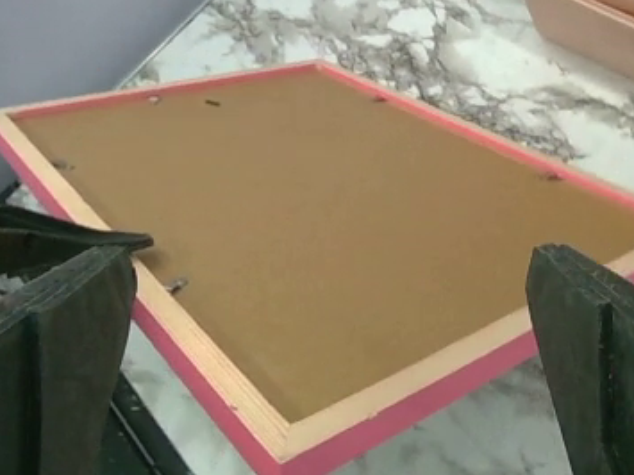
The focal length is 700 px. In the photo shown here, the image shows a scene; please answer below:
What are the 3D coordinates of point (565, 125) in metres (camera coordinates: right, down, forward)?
(0.220, -0.099, 0.604)

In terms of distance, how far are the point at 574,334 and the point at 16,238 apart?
0.869ft

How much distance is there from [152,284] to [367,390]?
0.125 m

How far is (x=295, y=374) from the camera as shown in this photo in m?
0.313

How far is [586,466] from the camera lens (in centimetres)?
11.7

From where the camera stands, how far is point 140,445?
0.644 meters

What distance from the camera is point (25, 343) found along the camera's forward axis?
4.12 inches

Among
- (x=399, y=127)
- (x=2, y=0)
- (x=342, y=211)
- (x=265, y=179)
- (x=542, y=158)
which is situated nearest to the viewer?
(x=342, y=211)

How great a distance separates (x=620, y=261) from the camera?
0.395 metres

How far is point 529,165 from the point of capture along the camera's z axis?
51.8cm

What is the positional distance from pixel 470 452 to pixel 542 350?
1.355ft

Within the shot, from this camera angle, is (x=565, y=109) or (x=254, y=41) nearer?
(x=565, y=109)

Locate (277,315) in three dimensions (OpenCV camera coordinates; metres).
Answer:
(-0.019, 0.037, 0.350)

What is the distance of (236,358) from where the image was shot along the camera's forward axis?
1.050 ft

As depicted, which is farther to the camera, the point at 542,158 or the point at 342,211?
the point at 542,158

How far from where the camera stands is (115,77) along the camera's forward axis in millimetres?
917

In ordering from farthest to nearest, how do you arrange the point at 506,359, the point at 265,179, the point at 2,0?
the point at 2,0 → the point at 265,179 → the point at 506,359

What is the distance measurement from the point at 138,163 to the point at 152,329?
184 millimetres

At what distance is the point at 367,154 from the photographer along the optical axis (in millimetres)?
524

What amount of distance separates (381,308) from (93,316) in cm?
23.8

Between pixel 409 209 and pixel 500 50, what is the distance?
0.972 feet

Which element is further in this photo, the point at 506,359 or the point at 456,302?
the point at 456,302

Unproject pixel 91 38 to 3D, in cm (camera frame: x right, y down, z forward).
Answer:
(-28.0, -24.8, 86.8)
